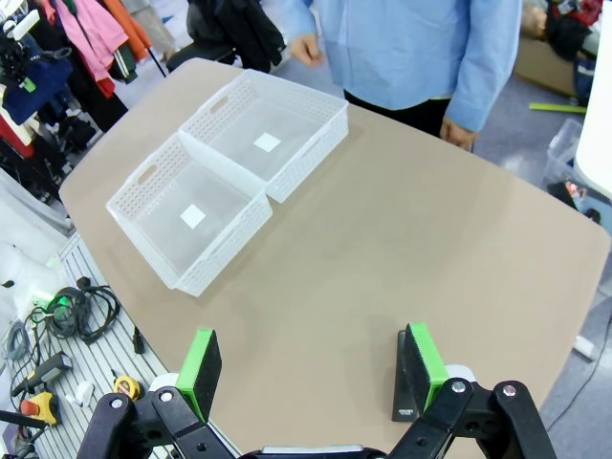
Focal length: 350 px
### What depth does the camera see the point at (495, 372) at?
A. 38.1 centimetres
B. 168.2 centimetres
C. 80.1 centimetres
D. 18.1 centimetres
A

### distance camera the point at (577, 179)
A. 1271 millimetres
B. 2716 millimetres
A

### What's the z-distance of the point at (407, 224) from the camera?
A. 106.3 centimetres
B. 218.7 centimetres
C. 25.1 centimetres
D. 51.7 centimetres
D

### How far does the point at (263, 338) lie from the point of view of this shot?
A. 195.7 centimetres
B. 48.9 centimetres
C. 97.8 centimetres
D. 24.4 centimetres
B

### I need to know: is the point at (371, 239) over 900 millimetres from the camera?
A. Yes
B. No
B

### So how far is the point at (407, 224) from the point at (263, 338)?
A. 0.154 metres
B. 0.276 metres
B

